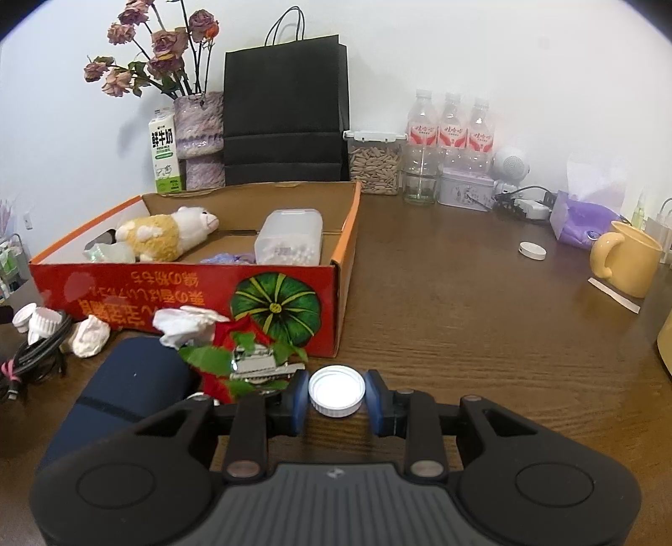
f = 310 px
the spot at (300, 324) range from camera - 19.4 cm
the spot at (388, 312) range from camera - 25.9 cm
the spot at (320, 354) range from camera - 20.8 cm
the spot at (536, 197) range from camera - 58.6 cm
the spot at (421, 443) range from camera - 6.6 cm
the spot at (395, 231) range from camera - 41.8 cm
